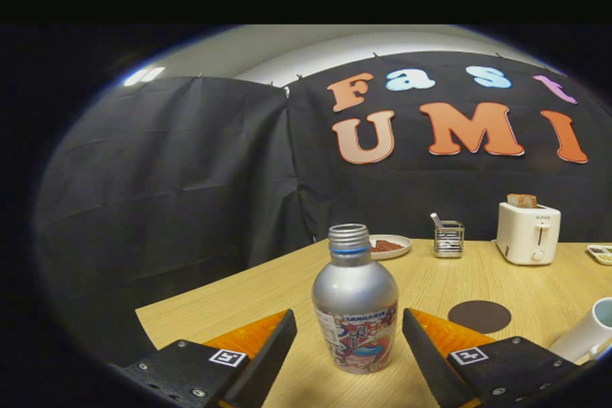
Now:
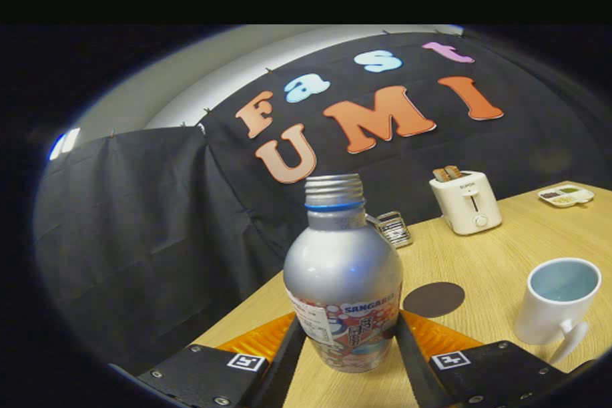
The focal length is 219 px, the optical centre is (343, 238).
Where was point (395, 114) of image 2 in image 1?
[489, 130]
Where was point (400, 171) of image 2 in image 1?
[469, 187]
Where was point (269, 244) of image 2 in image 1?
[304, 216]
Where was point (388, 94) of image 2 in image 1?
[490, 109]
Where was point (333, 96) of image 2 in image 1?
[434, 95]
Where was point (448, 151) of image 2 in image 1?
[525, 181]
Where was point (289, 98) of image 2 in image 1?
[389, 85]
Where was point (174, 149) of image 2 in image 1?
[253, 103]
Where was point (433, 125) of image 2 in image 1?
[521, 151]
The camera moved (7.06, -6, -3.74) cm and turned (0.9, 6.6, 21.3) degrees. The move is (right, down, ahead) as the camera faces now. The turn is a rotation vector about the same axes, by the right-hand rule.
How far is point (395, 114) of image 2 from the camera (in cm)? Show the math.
Match in image 1: (489, 130)
Lens distortion: too large to triangulate
Estimated depth: about 74.1 cm
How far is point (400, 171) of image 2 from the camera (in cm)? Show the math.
Match in image 1: (469, 187)
Lens distortion: too large to triangulate
Estimated depth: about 85.2 cm
